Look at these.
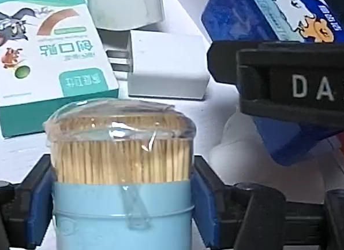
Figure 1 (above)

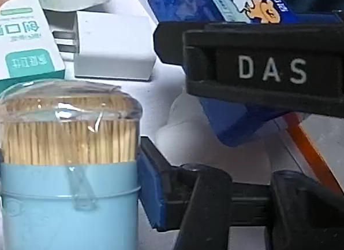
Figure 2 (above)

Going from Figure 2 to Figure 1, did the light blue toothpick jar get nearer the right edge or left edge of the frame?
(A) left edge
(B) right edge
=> B
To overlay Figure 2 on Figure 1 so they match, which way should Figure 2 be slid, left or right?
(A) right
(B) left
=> A
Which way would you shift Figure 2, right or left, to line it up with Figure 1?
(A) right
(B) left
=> A
